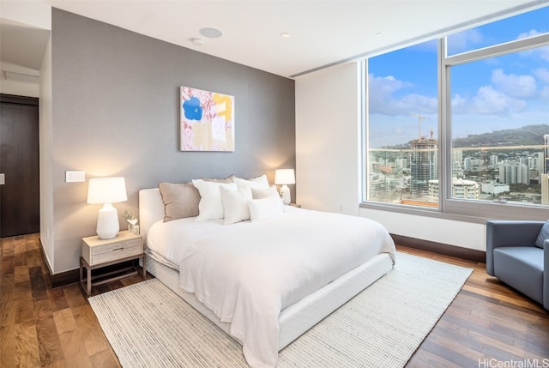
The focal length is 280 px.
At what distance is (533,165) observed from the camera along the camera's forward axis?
323cm

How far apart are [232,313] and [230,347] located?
257mm

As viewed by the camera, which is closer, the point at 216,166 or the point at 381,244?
the point at 381,244

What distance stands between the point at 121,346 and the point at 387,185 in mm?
4034

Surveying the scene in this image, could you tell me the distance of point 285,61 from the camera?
436 centimetres

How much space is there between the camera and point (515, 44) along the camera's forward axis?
324 cm

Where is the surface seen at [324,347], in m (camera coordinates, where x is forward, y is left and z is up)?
(1.90, -0.34, -1.12)

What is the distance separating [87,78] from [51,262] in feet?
6.65

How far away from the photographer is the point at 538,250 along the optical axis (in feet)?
8.64

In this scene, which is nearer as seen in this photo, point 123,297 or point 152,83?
point 123,297

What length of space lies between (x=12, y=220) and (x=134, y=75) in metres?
3.69

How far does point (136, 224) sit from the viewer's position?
329 cm

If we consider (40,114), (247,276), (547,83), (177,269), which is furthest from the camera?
(40,114)

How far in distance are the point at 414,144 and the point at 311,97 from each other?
1.98m

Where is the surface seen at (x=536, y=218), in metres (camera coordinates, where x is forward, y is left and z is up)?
(3.14, -2.97, -0.39)

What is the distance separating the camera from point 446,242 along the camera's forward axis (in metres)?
3.75

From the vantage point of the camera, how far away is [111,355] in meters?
1.86

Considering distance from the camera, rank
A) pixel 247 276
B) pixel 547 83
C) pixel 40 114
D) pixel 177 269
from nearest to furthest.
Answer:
pixel 247 276
pixel 177 269
pixel 547 83
pixel 40 114

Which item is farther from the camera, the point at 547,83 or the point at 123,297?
the point at 547,83

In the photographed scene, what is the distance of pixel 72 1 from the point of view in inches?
105

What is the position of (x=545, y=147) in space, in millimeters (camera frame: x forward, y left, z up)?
(3139, -3067, 418)

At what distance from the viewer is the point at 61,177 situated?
2871mm

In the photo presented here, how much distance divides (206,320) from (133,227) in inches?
58.1
